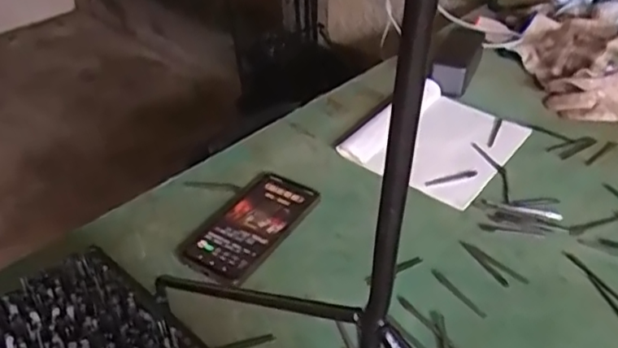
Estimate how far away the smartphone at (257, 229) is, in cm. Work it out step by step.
Edge pixels: (203, 274), (295, 182)
Real span across the view ~ 13.8 cm
Span in the image = sqrt((295 - 203)**2 + (274 - 182)**2) = 130 px
Focal length ~ 600 px
Depth = focal length * real span / span in the image = 600 * 13.8 / 130 = 63.7 cm
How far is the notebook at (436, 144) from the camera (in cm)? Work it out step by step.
Edge pixels: (336, 149), (531, 131)
Real span across the view ~ 24.6 cm
Span in the image = sqrt((531 - 336)**2 + (149 - 131)**2) = 196 px
Depth = focal length * real span / span in the image = 600 * 24.6 / 196 = 75.3 cm
